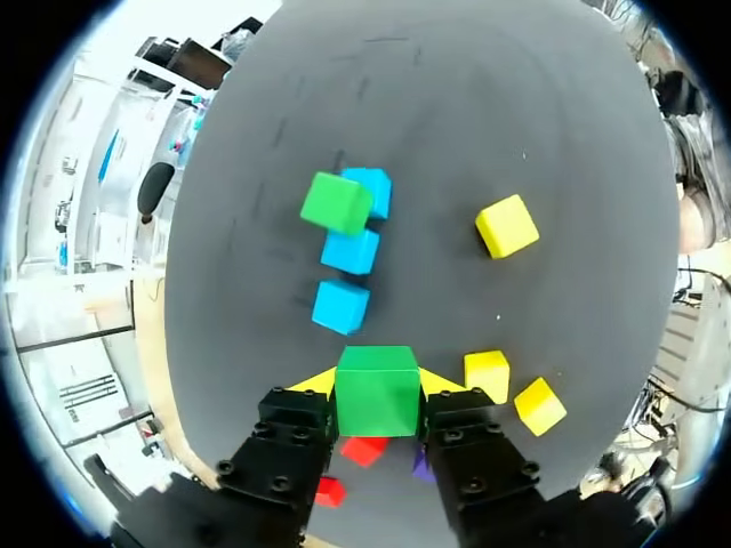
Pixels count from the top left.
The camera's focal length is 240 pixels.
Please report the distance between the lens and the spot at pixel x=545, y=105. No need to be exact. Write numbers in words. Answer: thirteen centimetres
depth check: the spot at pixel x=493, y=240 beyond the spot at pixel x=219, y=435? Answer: nope
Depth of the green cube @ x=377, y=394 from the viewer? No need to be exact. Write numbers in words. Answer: eight centimetres
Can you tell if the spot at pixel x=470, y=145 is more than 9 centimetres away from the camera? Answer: yep
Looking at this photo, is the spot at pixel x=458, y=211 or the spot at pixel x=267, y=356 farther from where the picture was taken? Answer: the spot at pixel x=267, y=356
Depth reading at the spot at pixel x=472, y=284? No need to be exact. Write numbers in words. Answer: seventeen centimetres
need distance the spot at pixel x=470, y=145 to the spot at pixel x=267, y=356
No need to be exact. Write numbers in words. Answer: twenty-seven centimetres
